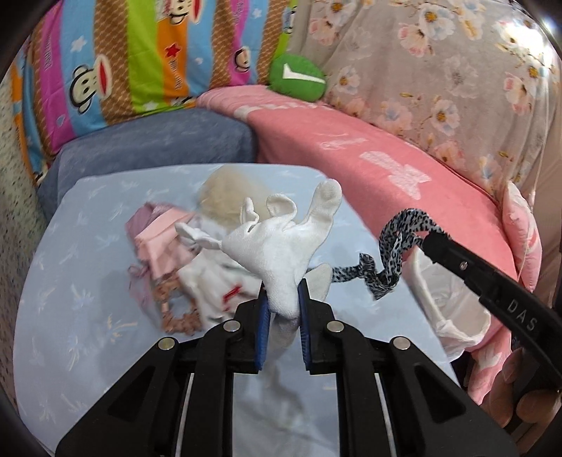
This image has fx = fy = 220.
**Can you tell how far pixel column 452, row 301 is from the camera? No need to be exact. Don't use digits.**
Forty-one centimetres

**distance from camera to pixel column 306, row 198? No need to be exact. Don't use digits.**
Forty-four centimetres

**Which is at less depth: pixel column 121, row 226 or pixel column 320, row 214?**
Pixel column 320, row 214

